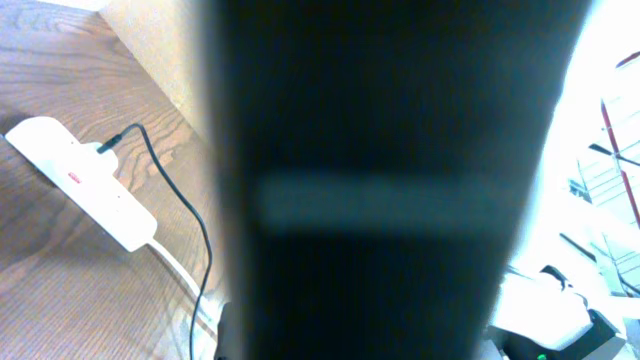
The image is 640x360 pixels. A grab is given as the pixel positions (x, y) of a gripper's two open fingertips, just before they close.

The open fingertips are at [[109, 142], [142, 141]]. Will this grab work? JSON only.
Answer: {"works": true}

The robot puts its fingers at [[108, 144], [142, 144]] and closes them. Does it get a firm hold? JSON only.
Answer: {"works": true}

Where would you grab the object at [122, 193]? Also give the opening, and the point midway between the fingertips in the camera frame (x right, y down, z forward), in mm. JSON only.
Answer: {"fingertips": [[111, 114], [142, 144]], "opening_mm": 48, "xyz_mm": [-240, -61, 397]}

